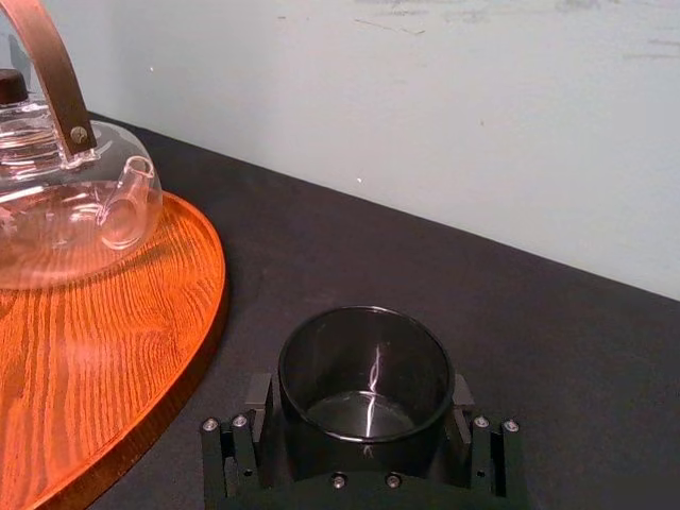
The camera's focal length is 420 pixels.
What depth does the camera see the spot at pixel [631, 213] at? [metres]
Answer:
0.283 m.
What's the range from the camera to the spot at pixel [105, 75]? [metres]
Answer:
0.552 m.
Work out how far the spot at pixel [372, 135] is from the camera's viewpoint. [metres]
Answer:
0.366 m.
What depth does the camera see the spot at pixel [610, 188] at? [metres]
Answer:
0.283 m.
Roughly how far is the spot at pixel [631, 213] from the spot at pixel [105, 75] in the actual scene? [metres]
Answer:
0.618 m.
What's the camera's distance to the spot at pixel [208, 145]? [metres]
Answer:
0.497 m.
